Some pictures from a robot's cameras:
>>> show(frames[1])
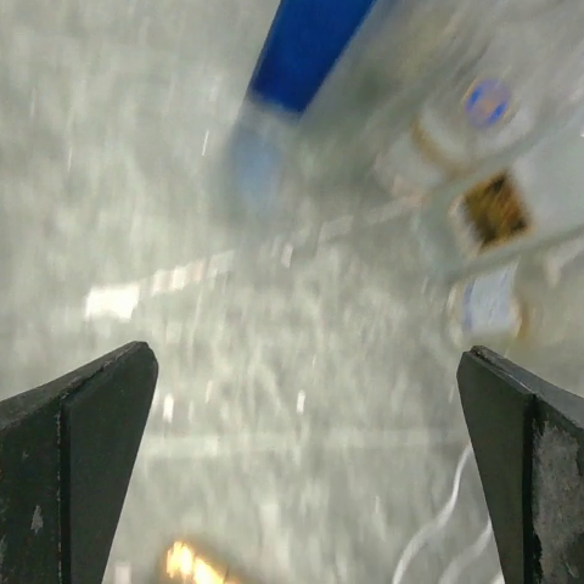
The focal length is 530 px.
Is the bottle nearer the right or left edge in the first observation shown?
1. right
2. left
1
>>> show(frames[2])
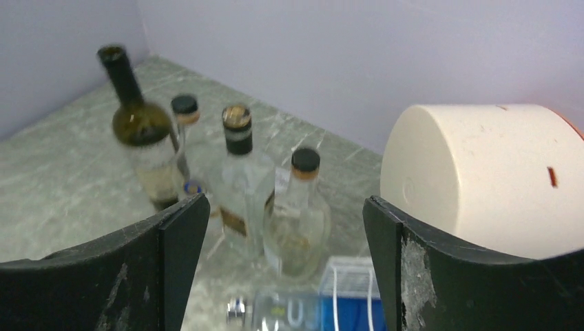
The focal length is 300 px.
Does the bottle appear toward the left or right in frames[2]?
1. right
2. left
2
